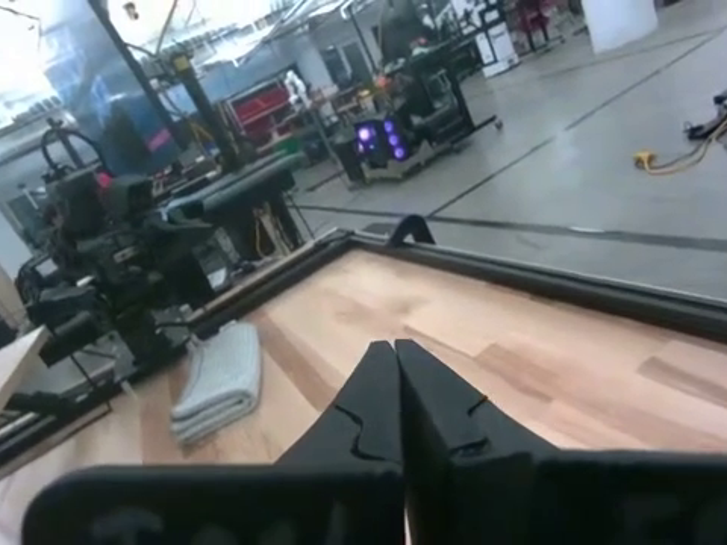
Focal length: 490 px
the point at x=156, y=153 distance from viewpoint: 104 cm
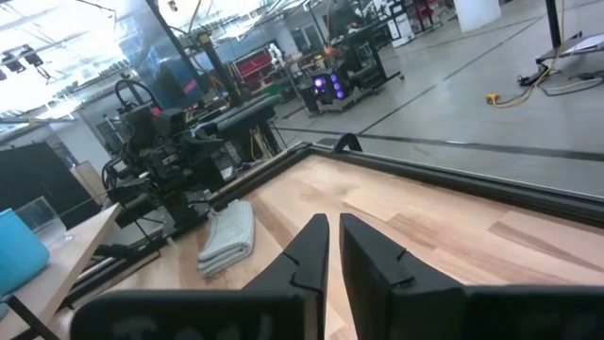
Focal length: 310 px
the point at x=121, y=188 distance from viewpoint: 82 cm
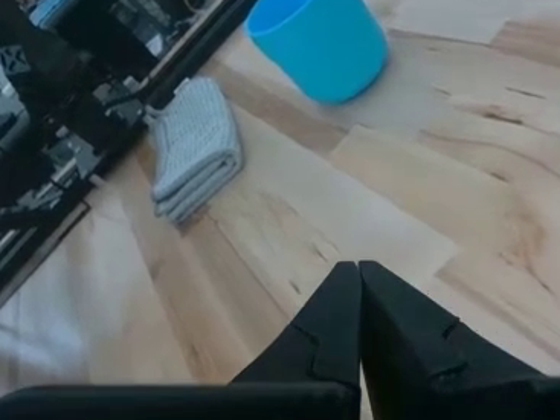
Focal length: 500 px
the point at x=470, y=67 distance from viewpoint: 33 cm
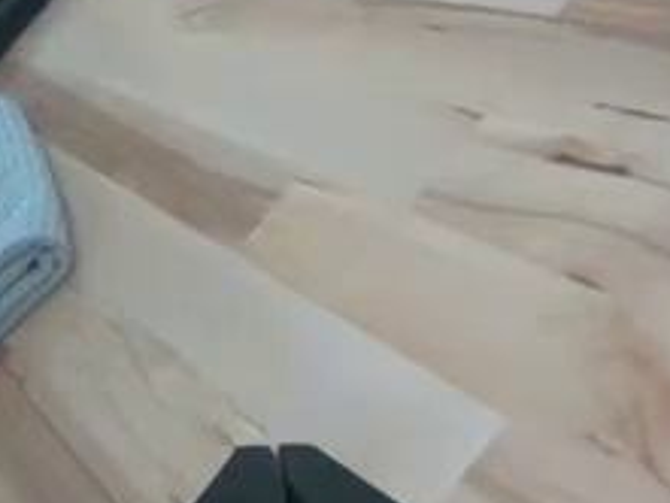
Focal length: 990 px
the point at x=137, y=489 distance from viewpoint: 33 cm
